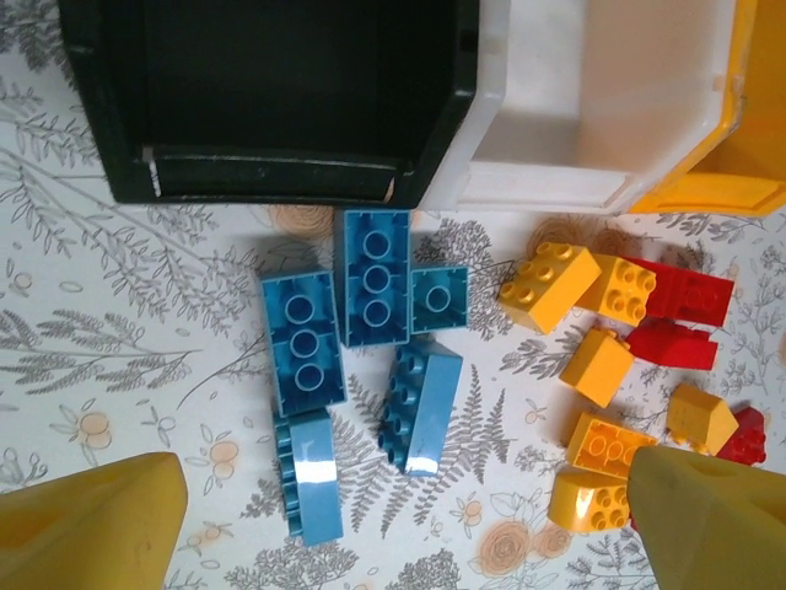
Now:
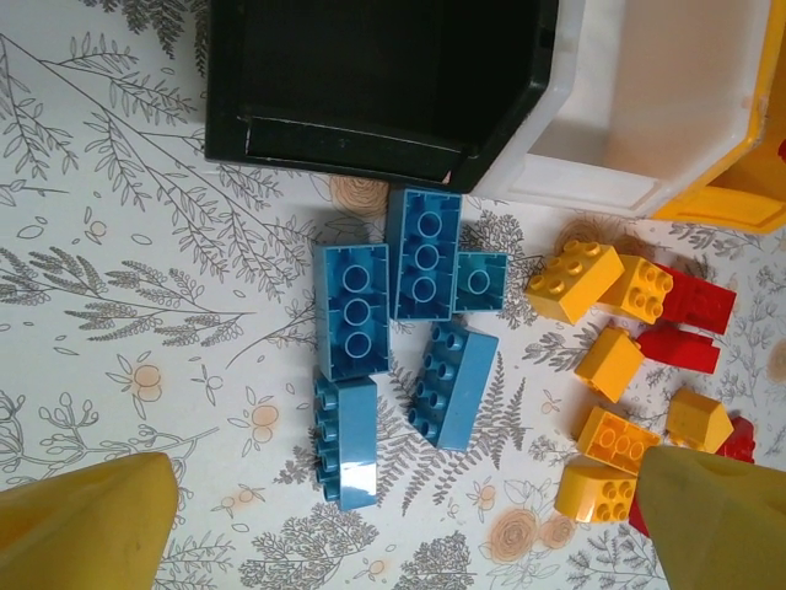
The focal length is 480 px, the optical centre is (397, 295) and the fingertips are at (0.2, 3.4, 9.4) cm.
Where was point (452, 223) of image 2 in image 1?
[402, 240]
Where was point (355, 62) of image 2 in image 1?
[283, 76]
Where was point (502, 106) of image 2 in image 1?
[431, 117]
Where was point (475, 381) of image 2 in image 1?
[441, 403]
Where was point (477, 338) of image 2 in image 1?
[437, 359]
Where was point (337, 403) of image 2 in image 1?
[290, 440]
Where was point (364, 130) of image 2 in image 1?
[283, 158]
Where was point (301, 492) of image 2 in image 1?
[271, 524]
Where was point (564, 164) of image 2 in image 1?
[515, 168]
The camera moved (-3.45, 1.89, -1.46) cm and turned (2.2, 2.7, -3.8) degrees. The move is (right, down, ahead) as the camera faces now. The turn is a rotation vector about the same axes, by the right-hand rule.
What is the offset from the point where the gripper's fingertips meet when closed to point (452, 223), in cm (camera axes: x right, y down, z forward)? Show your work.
Same point in image 1: (402, 240)
Lens distortion: small
Without the rotation = (402, 240) rotated by (-2.2, -2.7, 3.8) degrees = (382, 258)
Shift in x = 382 - 452 = -70 px
Pixels from centre = 382 - 397 = -15 px
Depth = (focal length * move right - pixels from centre * move ahead) / shift = (480 * (-3.45) - (-15) * (-1.46)) / (-70) = (-1656 - 21.9) / (-70) = -1677.9 / (-70) = 24.0 cm
Right of the camera = (x - centre x) * depth / focal length = (452 - 397) * 24.0 / 480 = 2.8 cm
Down from the camera = (y - centre y) * depth / focal length = (223 - 295) * 24.0 / 480 = -3.6 cm
From the fingertips = (right, down, depth) - fingertips = (2.8, -3.6, 24.0) - (0.2, 3.4, 9.4) = (2.6, -7.0, 14.6) cm
Would closing now pinch that exact spot? no
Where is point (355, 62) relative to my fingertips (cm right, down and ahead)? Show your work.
Same point in image 1: (283, 76)
Lens distortion: small
Without the rotation = (283, 76) rotated by (-2.2, -2.7, 3.8) degrees = (275, 88)
Shift in x = 275 - 355 = -80 px
Pixels from centre = 275 - 397 = -122 px
Depth = (focal length * move right - pixels from centre * move ahead) / shift = (480 * (-3.45) - (-122) * (-1.46)) / (-80) = (-1656 - 178.12) / (-80) = -1834.12 / (-80) = 22.9 cm
Right of the camera = (x - centre x) * depth / focal length = (355 - 397) * 22.9 / 480 = -2.0 cm
Down from the camera = (y - centre y) * depth / focal length = (62 - 295) * 22.9 / 480 = -11.1 cm
From the fingertips = (right, down, depth) - fingertips = (-2.0, -11.1, 22.9) - (0.2, 3.4, 9.4) = (-2.2, -14.5, 13.5) cm
Would closing now pinch that exact spot? no
